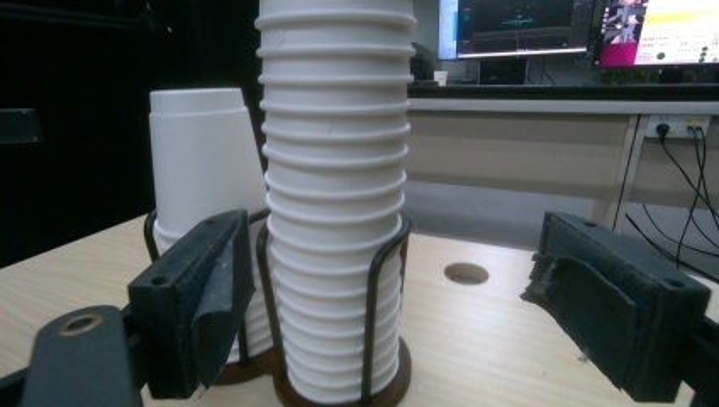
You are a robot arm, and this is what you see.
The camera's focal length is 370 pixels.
**Find the distance between the surface at (50, 309) and the camera. In mm, please.**
approx. 369 millimetres

**the camera and the surface at (304, 97) less than 140 millimetres apart?**
no

**How much farther away does the surface at (568, 60) sit than the surface at (55, 82) (mm)?**
approx. 560 millimetres

**For this image, determine the depth of the surface at (192, 348). In mm, please.**
approx. 63 millimetres

**What's the camera's distance to the surface at (616, 155) (mm)?**
approx. 1364 millimetres

